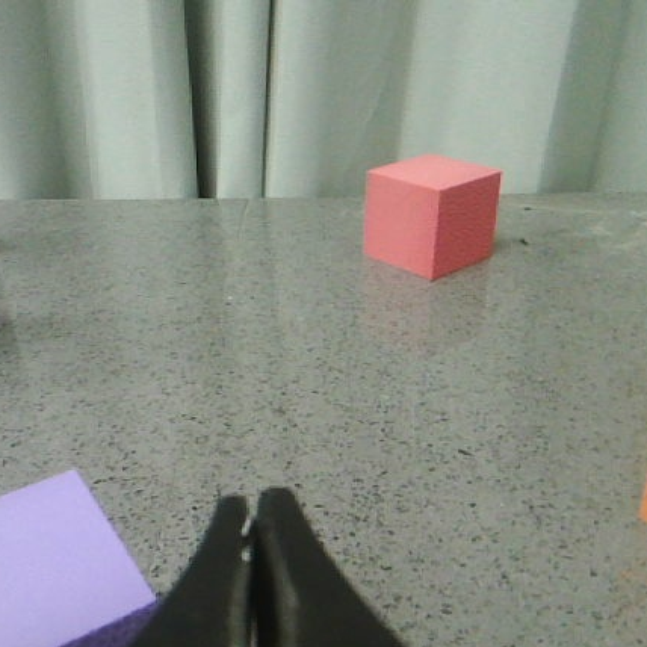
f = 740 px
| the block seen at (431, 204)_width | 8.4 centimetres |
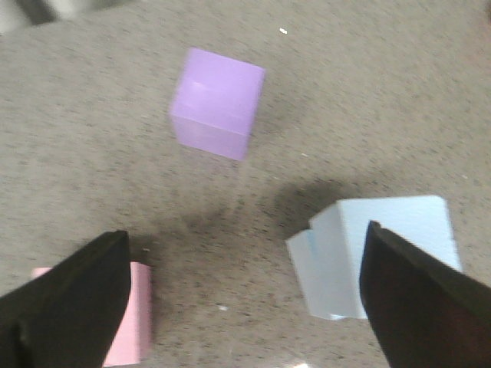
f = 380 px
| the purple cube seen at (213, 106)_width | 6.0 centimetres |
